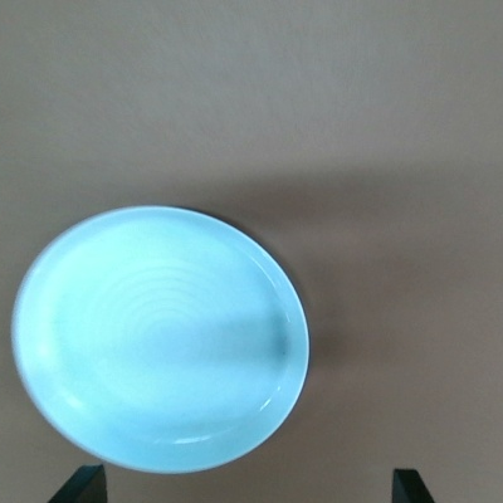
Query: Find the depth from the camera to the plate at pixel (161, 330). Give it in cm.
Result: Approximately 32.3 cm.
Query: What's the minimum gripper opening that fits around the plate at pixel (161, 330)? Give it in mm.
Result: Approximately 191 mm.
